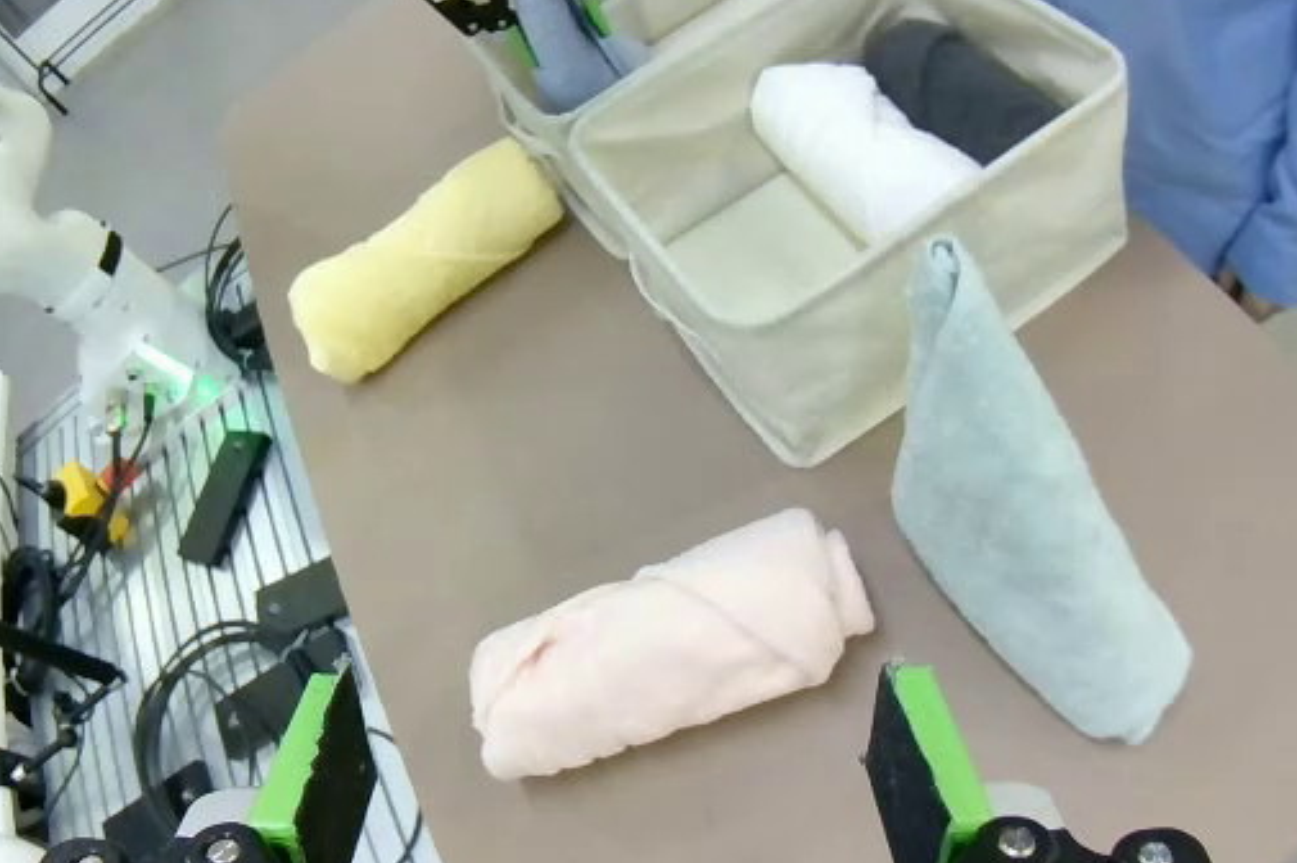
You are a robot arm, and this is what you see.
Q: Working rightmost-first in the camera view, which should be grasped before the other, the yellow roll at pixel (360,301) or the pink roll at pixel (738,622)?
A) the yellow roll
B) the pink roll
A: B) the pink roll
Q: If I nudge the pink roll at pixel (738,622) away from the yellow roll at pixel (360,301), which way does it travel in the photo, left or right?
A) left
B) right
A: B) right
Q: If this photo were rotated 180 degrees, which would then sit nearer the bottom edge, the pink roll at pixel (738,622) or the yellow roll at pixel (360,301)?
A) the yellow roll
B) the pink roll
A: A) the yellow roll
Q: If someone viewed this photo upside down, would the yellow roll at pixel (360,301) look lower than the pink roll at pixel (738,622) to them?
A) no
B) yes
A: B) yes
